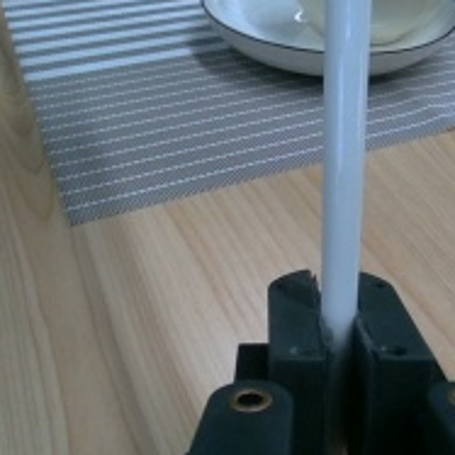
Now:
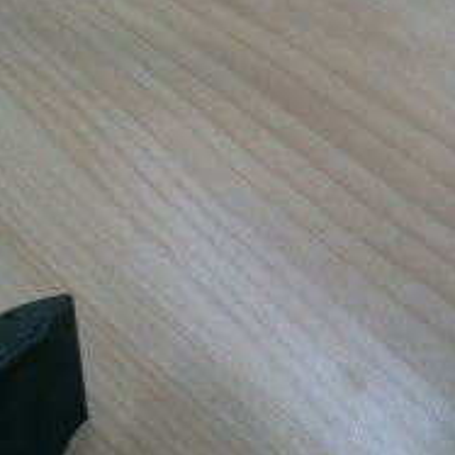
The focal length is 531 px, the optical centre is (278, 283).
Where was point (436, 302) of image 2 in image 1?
out of view
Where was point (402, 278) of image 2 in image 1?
out of view
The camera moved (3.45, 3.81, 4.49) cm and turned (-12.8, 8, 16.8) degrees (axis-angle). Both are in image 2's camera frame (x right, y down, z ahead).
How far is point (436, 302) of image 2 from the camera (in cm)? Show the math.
In image 1: out of view, so can't triangulate
Estimated depth ≈ 12.0 cm
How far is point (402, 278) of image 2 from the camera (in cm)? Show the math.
In image 1: out of view, so can't triangulate
Estimated depth ≈ 12.3 cm
